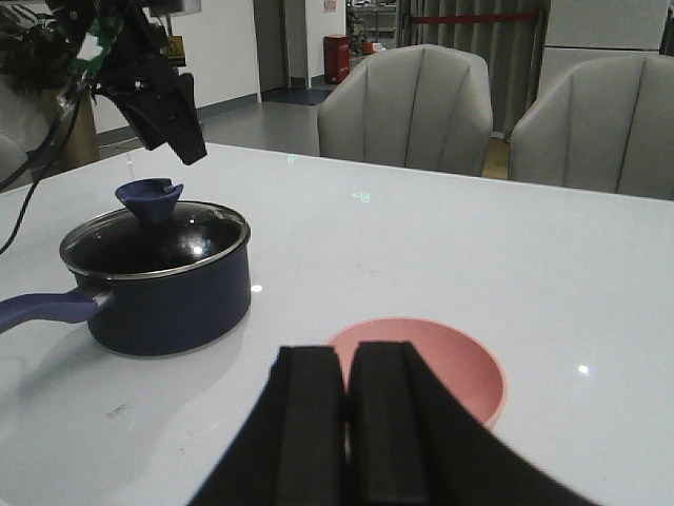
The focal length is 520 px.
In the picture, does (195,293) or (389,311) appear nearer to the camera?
(195,293)

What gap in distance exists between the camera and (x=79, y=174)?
97.1 centimetres

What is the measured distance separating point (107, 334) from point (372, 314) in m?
0.251

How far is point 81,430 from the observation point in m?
0.397

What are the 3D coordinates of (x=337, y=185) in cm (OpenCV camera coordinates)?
(0.6, -9.7, 90.4)

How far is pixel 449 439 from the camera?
0.081m

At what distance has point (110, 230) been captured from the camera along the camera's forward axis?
0.504 metres

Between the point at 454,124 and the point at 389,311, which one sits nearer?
the point at 389,311

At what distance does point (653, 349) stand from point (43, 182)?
3.113 feet

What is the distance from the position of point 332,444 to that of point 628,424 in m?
0.398

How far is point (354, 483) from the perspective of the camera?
8.6cm

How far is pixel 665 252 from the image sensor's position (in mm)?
652

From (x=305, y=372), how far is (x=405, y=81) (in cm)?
142.0

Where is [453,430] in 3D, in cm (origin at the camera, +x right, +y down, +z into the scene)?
(1.9, 3.0, 8.3)

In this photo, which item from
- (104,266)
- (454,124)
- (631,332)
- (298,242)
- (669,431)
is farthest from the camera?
(454,124)

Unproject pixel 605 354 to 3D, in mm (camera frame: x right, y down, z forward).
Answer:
(244, 103, 472)

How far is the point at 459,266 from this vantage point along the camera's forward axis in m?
0.629

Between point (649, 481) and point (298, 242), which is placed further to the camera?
point (298, 242)

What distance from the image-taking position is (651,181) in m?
1.167

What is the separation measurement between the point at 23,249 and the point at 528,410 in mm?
643

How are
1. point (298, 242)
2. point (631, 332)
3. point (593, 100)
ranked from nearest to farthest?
point (631, 332), point (298, 242), point (593, 100)

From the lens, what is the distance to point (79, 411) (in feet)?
1.365

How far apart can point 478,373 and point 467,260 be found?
27.8cm
